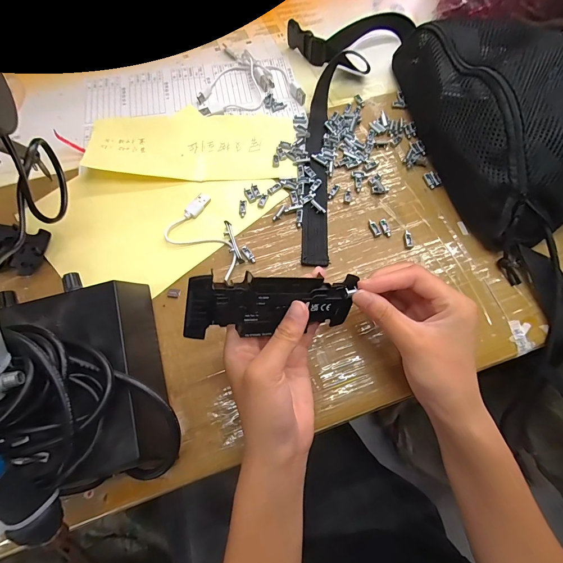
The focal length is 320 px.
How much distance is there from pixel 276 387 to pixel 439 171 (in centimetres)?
28.5

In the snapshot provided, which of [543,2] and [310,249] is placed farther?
[543,2]

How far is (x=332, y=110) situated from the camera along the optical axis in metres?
0.376

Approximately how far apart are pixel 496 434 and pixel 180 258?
11.25 inches

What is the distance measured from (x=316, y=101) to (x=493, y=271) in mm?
258

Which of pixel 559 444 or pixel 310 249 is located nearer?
pixel 310 249

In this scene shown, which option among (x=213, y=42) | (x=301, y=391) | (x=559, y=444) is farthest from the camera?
(x=559, y=444)

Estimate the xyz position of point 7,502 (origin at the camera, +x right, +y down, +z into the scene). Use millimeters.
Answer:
(-135, 108, 157)

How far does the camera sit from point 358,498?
40.0cm

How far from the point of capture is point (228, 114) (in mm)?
367

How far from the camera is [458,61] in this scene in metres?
0.323

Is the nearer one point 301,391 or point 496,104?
point 301,391

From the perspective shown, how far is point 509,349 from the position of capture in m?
0.279

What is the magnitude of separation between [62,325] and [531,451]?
0.678 meters

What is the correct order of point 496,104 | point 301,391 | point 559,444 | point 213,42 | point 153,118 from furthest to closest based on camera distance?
point 559,444, point 213,42, point 153,118, point 496,104, point 301,391

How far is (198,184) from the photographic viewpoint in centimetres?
33.1

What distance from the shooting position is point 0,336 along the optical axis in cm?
17.1

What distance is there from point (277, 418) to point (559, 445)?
1.691ft

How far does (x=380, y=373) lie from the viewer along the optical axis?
26.6 cm

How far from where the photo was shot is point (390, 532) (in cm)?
37.2

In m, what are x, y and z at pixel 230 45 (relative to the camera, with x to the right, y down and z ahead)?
(-0.067, -0.307, 0.417)

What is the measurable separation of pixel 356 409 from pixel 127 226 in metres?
0.266

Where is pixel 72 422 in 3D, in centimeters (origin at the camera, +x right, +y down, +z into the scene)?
(-11.2, 7.6, 17.2)
